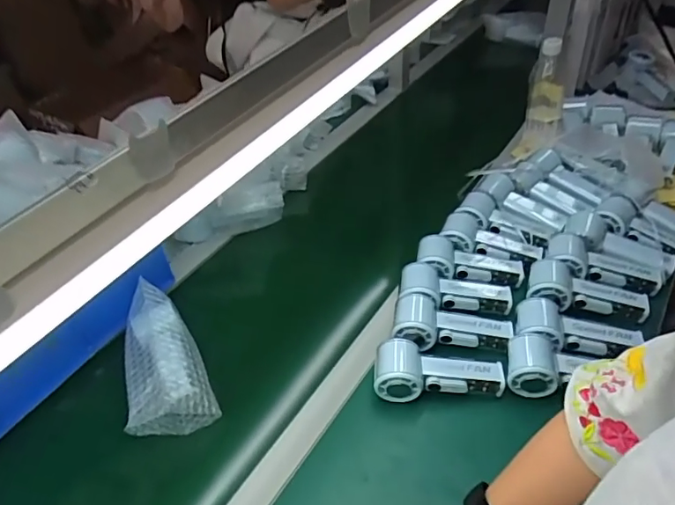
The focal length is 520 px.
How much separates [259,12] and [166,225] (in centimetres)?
125.8

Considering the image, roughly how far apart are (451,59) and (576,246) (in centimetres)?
81.0

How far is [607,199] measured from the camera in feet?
2.752

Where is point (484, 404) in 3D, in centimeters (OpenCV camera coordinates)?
(17.9, 18.5, 63.1)

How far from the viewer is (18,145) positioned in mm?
657

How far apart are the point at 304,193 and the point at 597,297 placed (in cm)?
54.4

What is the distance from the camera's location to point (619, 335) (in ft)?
2.161

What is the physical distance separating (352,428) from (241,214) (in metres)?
0.417

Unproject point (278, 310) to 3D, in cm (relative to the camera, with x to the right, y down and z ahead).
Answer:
(-12.5, 12.3, 110.2)

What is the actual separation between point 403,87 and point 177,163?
3.613 ft

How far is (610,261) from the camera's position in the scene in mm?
751

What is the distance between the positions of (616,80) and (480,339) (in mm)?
829

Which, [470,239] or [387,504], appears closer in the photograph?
[387,504]

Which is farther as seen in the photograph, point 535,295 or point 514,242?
point 514,242

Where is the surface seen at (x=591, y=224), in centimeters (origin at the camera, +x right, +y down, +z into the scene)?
(39.2, -4.3, 79.8)

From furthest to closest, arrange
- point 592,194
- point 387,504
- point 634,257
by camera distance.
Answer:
point 592,194 > point 634,257 > point 387,504

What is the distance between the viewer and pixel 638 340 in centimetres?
66.3

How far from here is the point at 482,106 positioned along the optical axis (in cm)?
146.4

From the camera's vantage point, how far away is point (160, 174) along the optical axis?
296 millimetres

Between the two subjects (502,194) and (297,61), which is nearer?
(297,61)

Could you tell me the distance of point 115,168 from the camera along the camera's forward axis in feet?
0.899

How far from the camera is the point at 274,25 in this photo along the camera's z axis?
135.3cm

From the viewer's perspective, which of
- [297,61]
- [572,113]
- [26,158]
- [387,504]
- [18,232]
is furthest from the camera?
[572,113]
